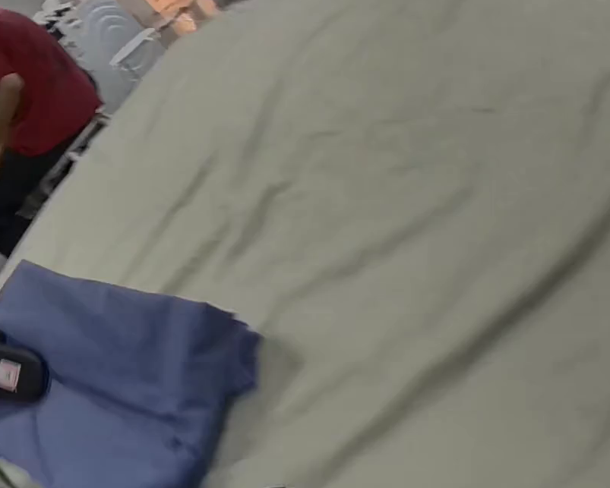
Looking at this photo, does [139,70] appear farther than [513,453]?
Yes

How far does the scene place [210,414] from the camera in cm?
24.2

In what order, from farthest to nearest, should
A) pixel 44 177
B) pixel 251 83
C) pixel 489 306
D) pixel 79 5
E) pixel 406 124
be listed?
pixel 79 5
pixel 44 177
pixel 251 83
pixel 406 124
pixel 489 306

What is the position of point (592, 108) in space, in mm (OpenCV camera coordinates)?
(198, -101, 252)

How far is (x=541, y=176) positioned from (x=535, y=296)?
0.09 meters

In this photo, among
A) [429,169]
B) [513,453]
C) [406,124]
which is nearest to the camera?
[513,453]

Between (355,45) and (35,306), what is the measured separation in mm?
444

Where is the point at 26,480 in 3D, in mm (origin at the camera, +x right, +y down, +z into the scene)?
(-271, 220, 317)

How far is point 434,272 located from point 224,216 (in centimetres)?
21.9

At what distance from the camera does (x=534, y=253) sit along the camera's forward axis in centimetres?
21.3

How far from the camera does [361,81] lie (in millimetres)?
427

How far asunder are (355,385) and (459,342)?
2.33 inches

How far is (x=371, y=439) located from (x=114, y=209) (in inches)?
20.21

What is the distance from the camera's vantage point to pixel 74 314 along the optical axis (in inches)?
10.19

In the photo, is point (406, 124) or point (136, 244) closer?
point (406, 124)

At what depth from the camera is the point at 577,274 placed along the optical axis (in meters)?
0.19

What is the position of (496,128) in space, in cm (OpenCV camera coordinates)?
(13.5, -8.5, 28.7)

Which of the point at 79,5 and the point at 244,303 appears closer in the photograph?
the point at 244,303

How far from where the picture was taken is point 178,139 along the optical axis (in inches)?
24.00

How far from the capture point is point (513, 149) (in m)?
0.27

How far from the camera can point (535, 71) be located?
0.30 m

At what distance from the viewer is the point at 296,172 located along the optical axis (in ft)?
1.24

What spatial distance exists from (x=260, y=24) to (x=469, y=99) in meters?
0.62
